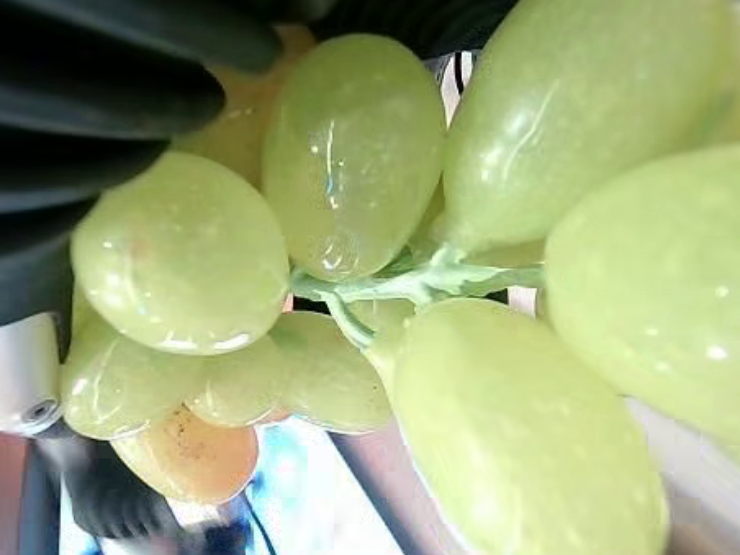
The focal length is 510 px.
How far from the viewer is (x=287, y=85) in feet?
0.247

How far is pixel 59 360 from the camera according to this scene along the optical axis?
8.2 cm

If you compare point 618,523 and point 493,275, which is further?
point 493,275

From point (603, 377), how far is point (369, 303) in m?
0.042

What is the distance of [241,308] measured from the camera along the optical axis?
7.1cm

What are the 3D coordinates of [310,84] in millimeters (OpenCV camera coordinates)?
(-8, -26, 74)

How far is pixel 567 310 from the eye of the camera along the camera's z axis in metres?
0.064

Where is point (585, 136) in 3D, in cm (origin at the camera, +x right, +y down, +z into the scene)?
(2.5, -1.6, 6.4)

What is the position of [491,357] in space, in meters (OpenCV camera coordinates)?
(0.016, 0.011, 0.068)

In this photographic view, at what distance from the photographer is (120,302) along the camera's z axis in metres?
0.066

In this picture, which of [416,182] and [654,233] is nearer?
[654,233]

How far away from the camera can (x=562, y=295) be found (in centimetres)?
6.4

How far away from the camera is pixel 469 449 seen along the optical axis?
0.210 feet

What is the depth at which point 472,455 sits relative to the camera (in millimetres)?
64

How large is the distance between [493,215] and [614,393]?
29mm

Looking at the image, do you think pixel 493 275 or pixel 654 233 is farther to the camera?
pixel 493 275

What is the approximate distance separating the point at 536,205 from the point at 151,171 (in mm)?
50

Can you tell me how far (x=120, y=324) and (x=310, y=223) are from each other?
30 mm

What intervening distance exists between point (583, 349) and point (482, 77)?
38 mm

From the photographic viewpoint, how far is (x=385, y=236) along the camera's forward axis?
0.079 metres
